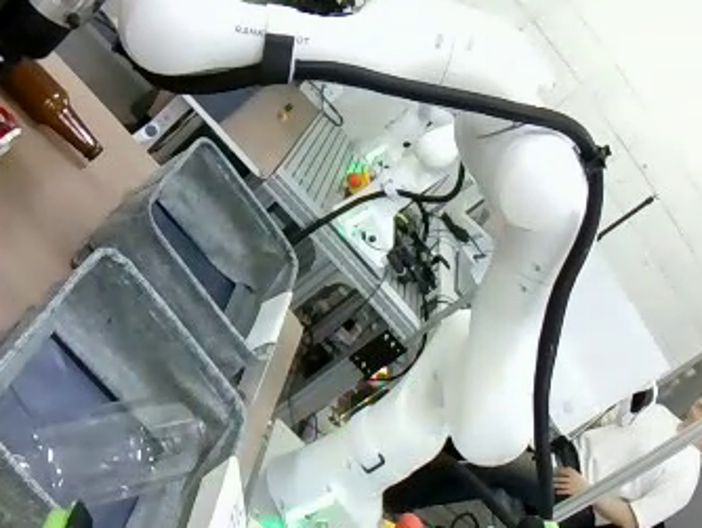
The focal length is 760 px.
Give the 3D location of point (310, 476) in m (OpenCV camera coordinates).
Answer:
(-0.053, 0.285, 0.992)

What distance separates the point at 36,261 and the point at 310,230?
1023 mm

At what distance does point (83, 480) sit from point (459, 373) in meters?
0.493

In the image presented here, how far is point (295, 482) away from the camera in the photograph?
0.995 metres

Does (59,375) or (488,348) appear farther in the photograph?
(488,348)

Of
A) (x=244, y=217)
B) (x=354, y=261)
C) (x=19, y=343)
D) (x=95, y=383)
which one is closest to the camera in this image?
(x=19, y=343)

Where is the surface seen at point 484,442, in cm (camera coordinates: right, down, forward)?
(16.7, 21.5, 90.4)

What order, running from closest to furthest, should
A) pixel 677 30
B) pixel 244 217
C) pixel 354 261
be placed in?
1. pixel 244 217
2. pixel 354 261
3. pixel 677 30

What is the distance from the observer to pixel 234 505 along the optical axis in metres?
0.655

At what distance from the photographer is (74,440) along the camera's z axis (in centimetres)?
58.1

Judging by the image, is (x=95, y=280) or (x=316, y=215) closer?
(x=95, y=280)

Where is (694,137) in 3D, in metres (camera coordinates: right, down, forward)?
(1.576, -0.613, 3.236)

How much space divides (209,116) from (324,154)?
0.597m

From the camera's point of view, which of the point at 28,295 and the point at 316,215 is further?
the point at 316,215

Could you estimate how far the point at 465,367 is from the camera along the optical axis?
0.898 meters

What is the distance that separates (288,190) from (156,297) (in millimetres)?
1117

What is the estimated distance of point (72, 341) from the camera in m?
0.657

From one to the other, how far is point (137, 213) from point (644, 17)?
3000 mm

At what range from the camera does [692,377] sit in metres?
3.591

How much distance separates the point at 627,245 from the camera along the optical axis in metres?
3.459

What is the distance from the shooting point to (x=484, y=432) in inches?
35.28

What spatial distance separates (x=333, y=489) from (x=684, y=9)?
2936 mm

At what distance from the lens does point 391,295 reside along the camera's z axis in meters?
1.827
